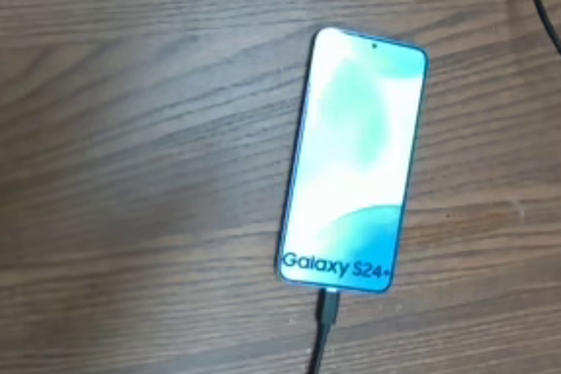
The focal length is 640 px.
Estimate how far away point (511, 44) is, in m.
0.428
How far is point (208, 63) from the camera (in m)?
0.386
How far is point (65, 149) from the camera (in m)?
0.369
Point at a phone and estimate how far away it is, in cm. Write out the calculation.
Location: (366, 69)
Endpoints: (332, 286), (372, 37)
Span in the image = sqrt((372 - 332)^2 + (286 - 37)^2) = 252 px
True span: about 15.7 cm
Depth = focal length * true span / span in the image = 640 * 15.7 / 252 = 39.9 cm
